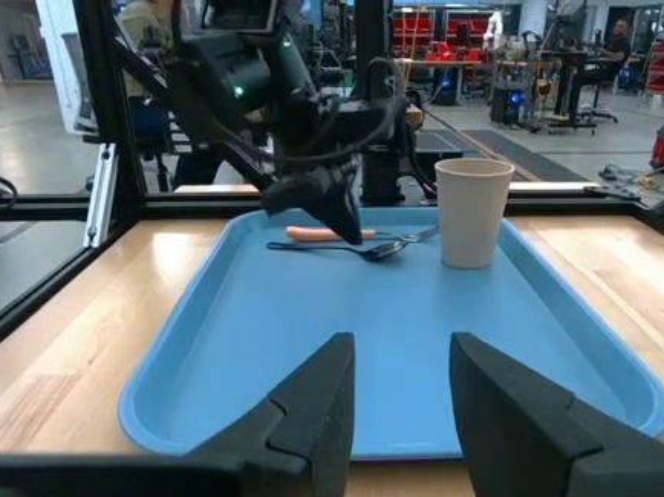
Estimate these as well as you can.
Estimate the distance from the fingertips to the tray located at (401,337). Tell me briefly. About 308 mm straight-line.
